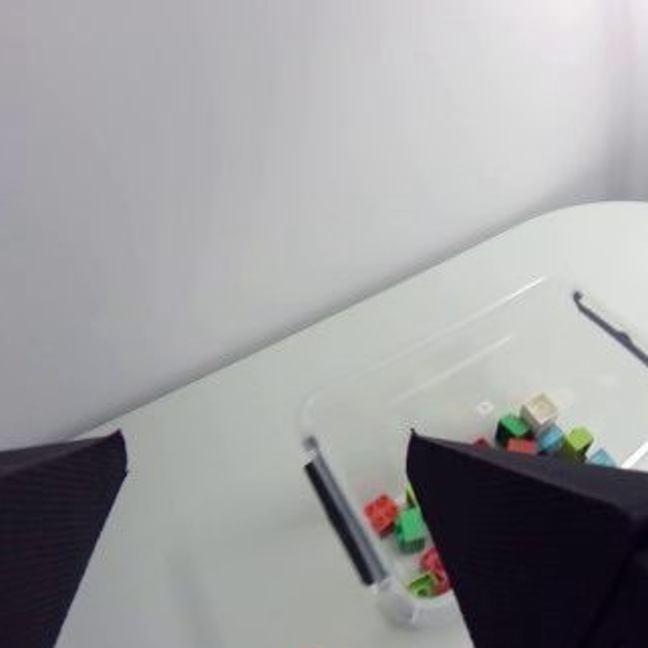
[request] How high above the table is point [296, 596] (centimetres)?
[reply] 0.0
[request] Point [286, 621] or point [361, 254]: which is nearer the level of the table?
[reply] point [286, 621]
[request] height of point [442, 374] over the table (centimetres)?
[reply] 13.5
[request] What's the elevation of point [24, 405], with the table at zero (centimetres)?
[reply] 7.6
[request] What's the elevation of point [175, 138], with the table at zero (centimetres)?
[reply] 31.8
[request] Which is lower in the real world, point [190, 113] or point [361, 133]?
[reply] point [361, 133]
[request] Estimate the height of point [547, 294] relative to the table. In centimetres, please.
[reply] 16.3
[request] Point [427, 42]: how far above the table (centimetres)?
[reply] 34.8
